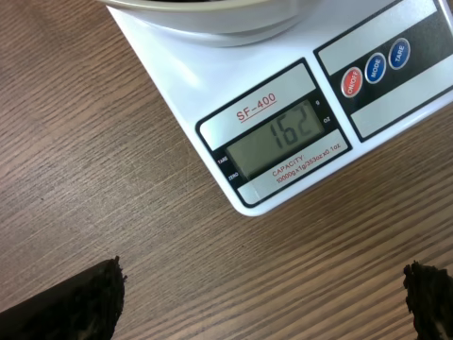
Operator: How far forward is the display located at (270, 143), measured from the fingertips along where the gripper points? Measure in inches. Round it. Number only.
Robot: 3
Operator: How far away from the fingertips is the scale located at (289, 102)? Measure in inches. Round it. Number only.
Robot: 4
Operator: To aim the TCP right at the display located at (270, 143), is that up or down in the image?
Robot: up
